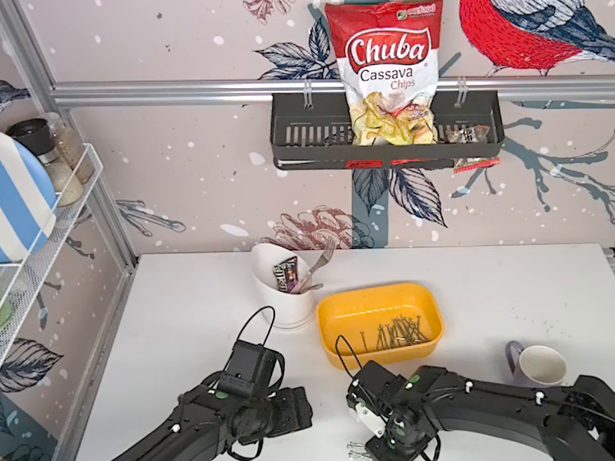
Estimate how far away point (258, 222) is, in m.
1.224
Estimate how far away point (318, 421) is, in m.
0.976
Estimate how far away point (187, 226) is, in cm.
122.9
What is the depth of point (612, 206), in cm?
121.4
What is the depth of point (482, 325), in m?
1.100
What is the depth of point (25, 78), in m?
0.904
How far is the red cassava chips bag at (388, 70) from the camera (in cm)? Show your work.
Opposite edges: (339, 70), (437, 70)
True size ≈ 15.9 cm
Size in pixels = 437 - 339 = 98 px
Focal length ≈ 520 px
Depth = focal length * true size / size in pixels = 520 * 15.9 / 98 = 84.4 cm
